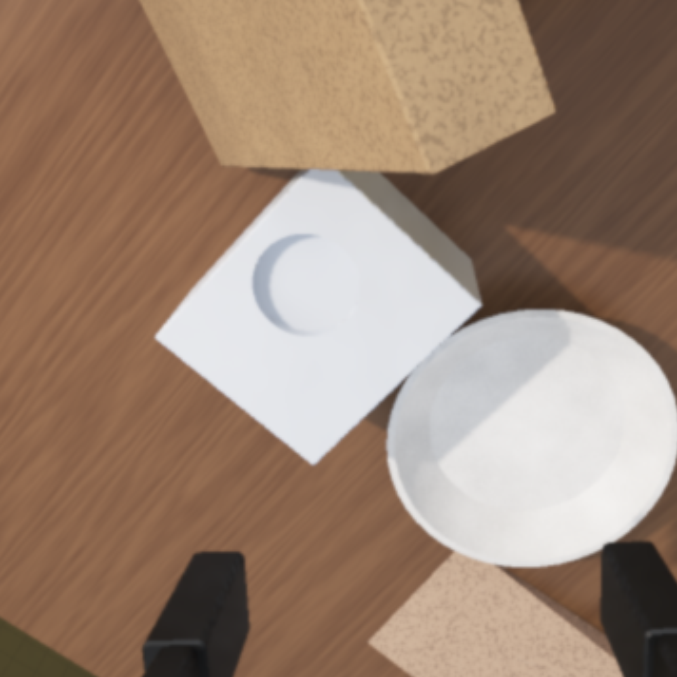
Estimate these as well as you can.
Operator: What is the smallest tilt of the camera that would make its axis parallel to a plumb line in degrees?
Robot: 22
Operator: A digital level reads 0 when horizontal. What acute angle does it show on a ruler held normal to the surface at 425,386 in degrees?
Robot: 42
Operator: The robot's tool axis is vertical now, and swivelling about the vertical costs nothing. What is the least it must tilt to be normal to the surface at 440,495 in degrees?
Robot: 46
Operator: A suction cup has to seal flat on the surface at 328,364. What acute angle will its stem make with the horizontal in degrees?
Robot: 90
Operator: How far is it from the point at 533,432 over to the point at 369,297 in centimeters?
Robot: 10
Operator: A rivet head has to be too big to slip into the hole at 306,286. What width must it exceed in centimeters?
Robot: 3
